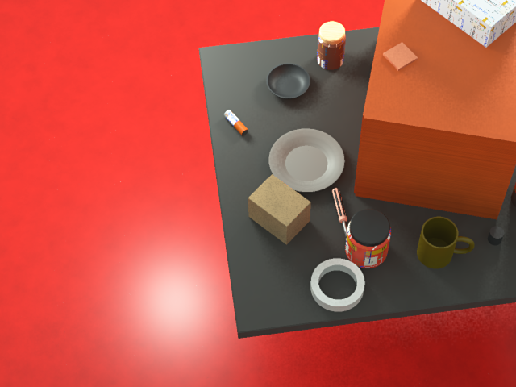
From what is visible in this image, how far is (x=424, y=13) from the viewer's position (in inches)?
85.80

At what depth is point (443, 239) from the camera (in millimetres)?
2225

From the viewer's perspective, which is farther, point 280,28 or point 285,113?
point 280,28

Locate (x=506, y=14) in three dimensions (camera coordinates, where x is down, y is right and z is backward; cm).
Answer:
(-33.8, 47.1, -209.9)

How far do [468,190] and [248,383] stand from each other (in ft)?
2.777

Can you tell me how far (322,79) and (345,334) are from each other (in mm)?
706

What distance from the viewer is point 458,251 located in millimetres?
2193

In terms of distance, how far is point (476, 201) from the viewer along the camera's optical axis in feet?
7.271

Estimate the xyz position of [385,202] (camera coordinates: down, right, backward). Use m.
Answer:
(0.019, 0.263, -2.281)

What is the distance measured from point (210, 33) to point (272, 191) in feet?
3.963

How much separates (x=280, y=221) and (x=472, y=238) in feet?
1.295

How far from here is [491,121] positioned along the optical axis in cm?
204.4

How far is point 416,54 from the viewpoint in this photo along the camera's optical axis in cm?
212.7

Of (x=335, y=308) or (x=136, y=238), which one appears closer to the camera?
(x=335, y=308)

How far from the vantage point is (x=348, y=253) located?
2192mm

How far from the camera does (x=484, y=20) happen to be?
2.089 metres

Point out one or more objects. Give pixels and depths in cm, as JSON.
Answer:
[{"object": "bowl", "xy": [288, 81], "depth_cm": 244.1}, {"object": "box", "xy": [279, 209], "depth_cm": 218.9}]

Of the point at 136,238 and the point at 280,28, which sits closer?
the point at 136,238
